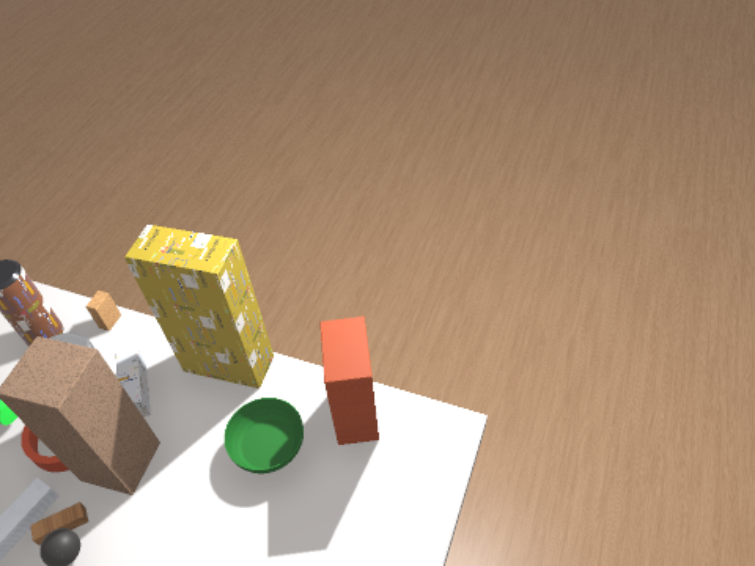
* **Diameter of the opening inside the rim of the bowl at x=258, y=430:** 9.0 cm
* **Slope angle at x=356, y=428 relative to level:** 90 deg
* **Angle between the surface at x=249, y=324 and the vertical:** 0 deg
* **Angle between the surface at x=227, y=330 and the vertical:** 0 deg
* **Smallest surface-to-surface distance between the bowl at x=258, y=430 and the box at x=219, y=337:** 3.5 cm
